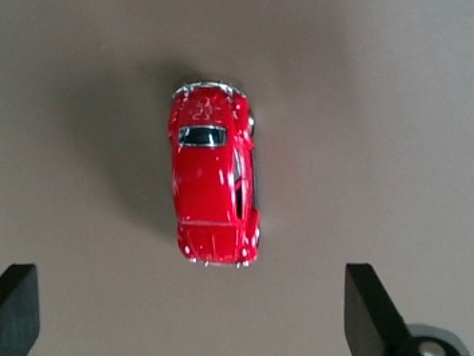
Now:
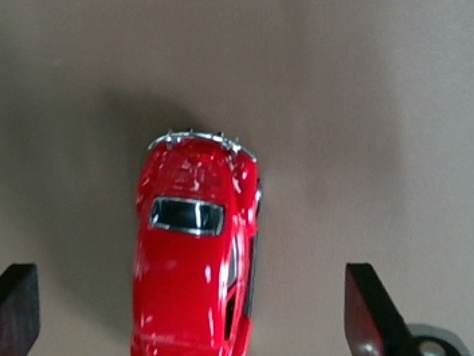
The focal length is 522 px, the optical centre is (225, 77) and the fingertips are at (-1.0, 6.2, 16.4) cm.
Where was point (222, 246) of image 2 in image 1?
[227, 154]
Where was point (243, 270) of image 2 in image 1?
[245, 172]
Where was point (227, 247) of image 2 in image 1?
[231, 154]
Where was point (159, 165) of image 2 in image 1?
[180, 108]
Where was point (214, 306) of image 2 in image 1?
[227, 196]
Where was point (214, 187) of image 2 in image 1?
[219, 116]
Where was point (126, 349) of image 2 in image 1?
[175, 243]
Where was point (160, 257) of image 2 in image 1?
[188, 167]
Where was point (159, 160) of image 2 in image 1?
[180, 104]
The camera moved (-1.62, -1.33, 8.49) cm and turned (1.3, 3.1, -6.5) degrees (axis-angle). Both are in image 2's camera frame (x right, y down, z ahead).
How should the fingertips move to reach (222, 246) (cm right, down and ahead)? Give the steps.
Match in image 1: (227, 154)
Lens distortion: small
With the camera's turn undone = (227, 154) rotated by (-1.3, -3.1, 6.5) degrees = (189, 164)
Shift in y = 164 − 246 = -82 px
Pixels from centre = 164 − 77 = 87 px
Depth = (focal length × move down − pixels from centre × move ahead) / shift = (522 × (-1.33) − 87 × 8.49) / (-82) = (-694.26 − 738.63) / (-82) = -1432.89 / (-82) = 17.5 cm
Right of the camera = (x − centre x) × depth / focal length = (222 − 225) × 17.5 / 522 = -0.1 cm
Down from the camera = (y − centre y) × depth / focal length = (246 − 77) × 17.5 / 522 = 5.7 cm
From the fingertips = (right, down, depth) − fingertips = (-0.1, 5.7, 17.5) − (-1.0, 6.2, 16.4) = (0.9, -0.5, 1.1) cm
Is that point where the fingertips would close? maybe
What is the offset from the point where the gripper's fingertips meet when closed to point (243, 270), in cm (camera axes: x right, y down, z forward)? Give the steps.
Match in image 1: (245, 172)
Lens distortion: small
With the camera's turn undone = (245, 172) rotated by (-1.3, -3.1, 6.5) degrees = (205, 184)
Shift in y = 184 − 270 = -86 px
Pixels from centre = 184 − 77 = 107 px
Depth = (focal length × move down − pixels from centre × move ahead) / shift = (522 × (-1.33) − 107 × 8.49) / (-86) = (-694.26 − 908.43) / (-86) = -1602.69 / (-86) = 18.6 cm
Right of the camera = (x − centre x) × depth / focal length = (243 − 225) × 18.6 / 522 = 0.6 cm
Down from the camera = (y − centre y) × depth / focal length = (270 − 77) × 18.6 / 522 = 6.9 cm
From the fingertips = (right, down, depth) − fingertips = (0.6, 6.9, 18.6) − (-1.0, 6.2, 16.4) = (1.6, 0.7, 2.2) cm
Is that point where the fingertips would close? no
